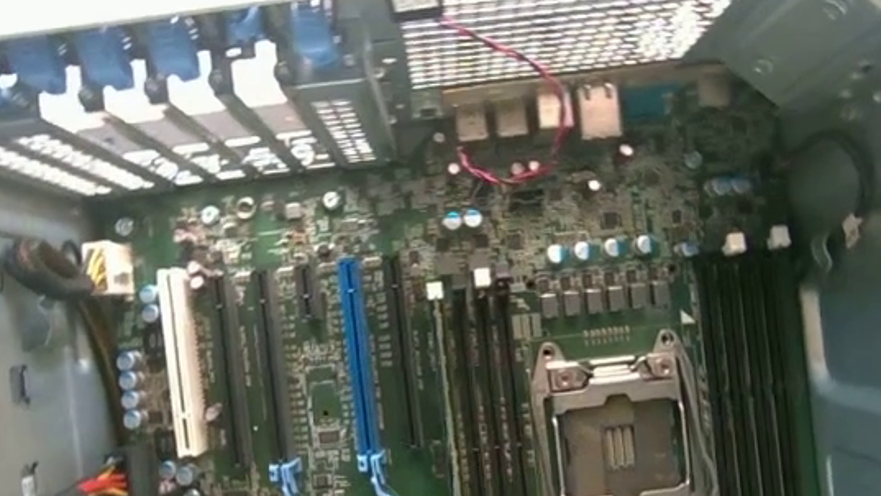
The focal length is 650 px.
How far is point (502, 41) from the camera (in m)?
0.230
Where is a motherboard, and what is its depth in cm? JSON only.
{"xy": [386, 365], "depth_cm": 30.7}
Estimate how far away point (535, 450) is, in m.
0.304
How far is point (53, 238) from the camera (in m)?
0.280
